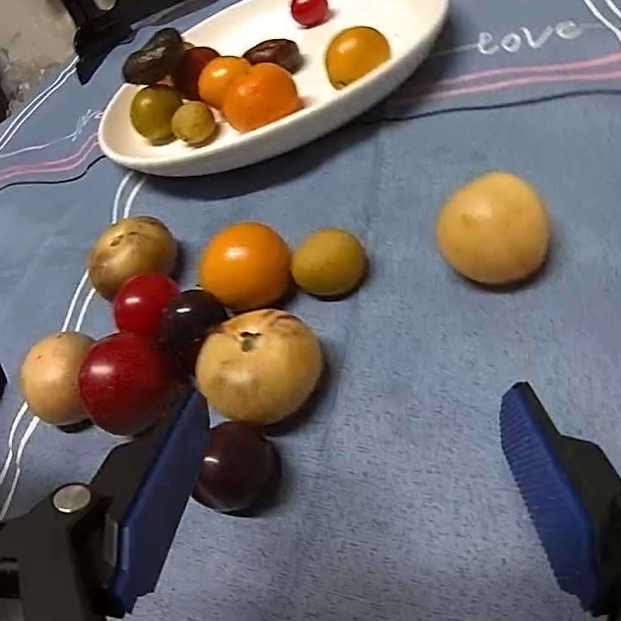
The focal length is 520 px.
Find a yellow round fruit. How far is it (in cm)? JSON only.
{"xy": [494, 224], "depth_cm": 16.4}
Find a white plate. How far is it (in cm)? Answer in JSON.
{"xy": [405, 2], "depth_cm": 34.3}
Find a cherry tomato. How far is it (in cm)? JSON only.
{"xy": [141, 300], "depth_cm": 20.0}
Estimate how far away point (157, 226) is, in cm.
23.2
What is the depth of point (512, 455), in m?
0.108
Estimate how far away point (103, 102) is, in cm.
43.2
